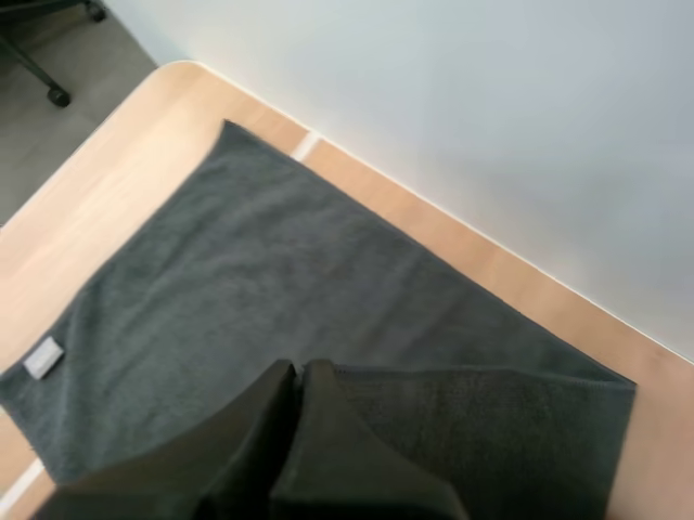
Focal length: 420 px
The real-world width of the small white label is close to 3.6 centimetres.
The depth of the small white label is 37.9 centimetres.
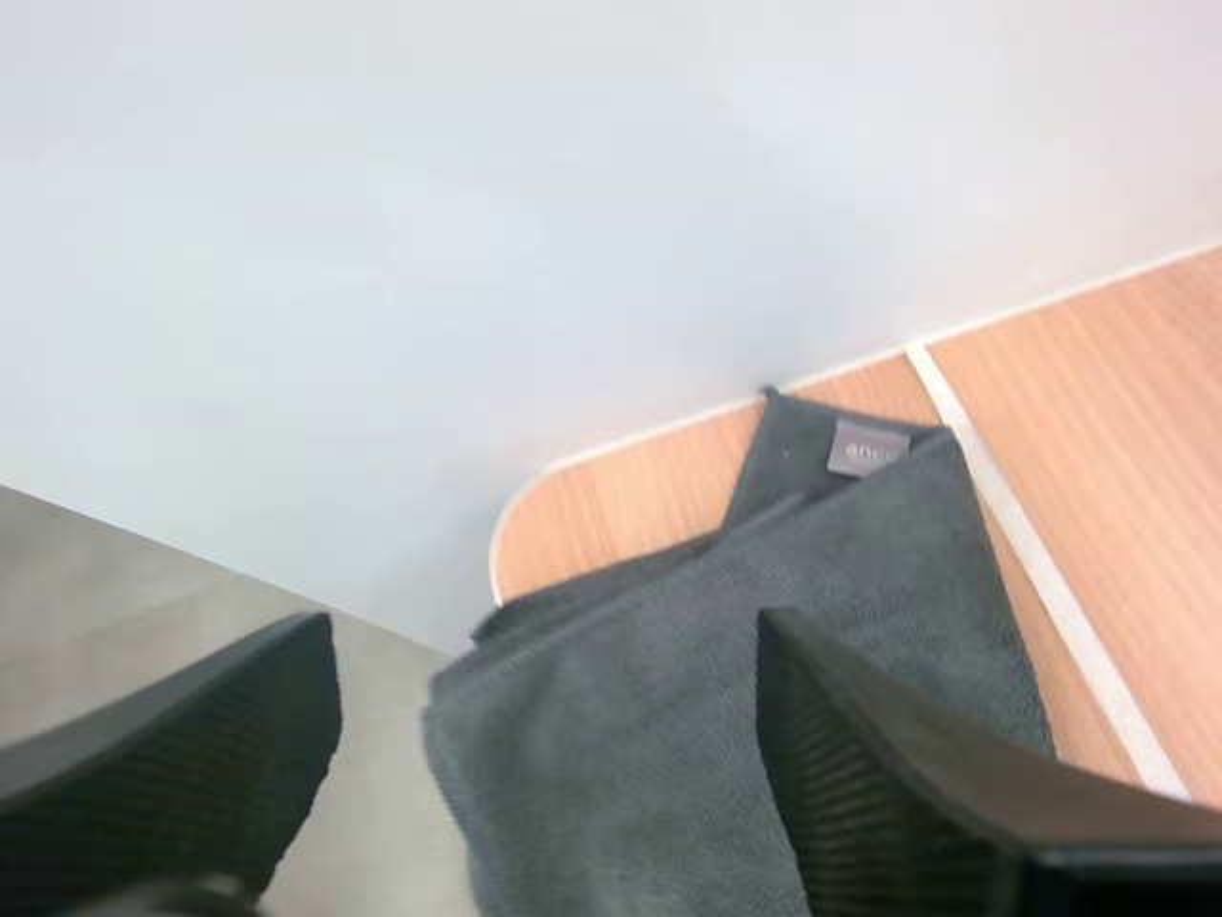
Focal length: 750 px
The real-world width of the small grey label is close to 3.2 centimetres.
The depth of the small grey label is 35.6 centimetres.
